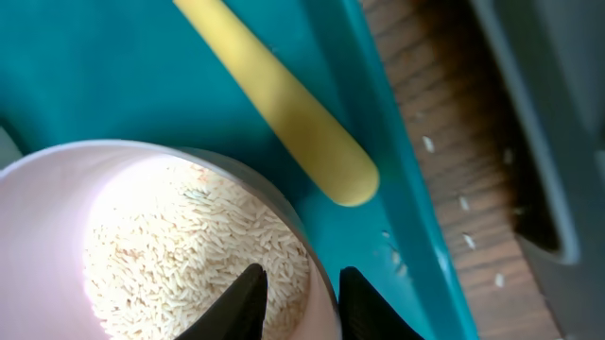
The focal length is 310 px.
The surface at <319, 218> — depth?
Around 127 mm.

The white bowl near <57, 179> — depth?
Around 103 mm.

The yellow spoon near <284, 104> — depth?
Around 108 mm.

